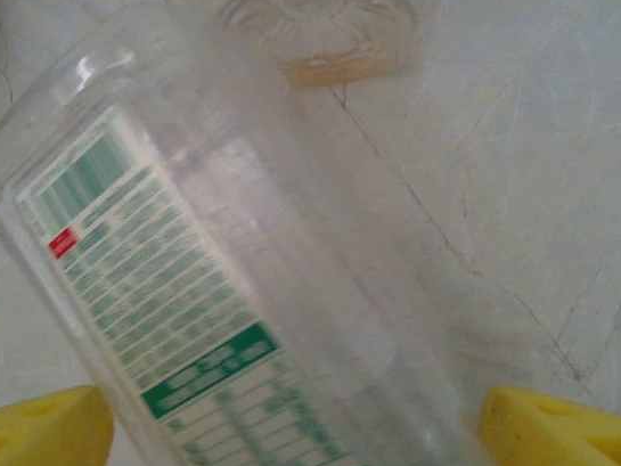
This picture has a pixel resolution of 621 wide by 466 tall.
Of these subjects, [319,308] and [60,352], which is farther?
[60,352]

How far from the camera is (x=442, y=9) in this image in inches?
5.08

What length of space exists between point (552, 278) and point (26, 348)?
16.0 cm

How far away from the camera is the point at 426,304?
124 millimetres

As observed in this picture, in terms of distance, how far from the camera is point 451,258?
124 mm

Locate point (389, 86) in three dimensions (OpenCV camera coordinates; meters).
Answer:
(0.022, -0.042, 0.130)

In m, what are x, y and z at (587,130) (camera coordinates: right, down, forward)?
(0.073, -0.027, 0.121)

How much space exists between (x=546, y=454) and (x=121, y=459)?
11.9 centimetres

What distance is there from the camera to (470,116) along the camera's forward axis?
126mm

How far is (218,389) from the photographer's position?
0.068 m

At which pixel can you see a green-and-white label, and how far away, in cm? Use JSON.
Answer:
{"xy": [217, 311], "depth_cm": 6.7}

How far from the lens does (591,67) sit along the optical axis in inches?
4.80

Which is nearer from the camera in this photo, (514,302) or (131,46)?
(131,46)

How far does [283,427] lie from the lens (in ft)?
0.221

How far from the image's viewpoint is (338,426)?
6.6cm

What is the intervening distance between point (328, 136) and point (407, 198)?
0.095 ft

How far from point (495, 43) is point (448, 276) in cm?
6.5

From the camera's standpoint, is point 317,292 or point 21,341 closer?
point 317,292
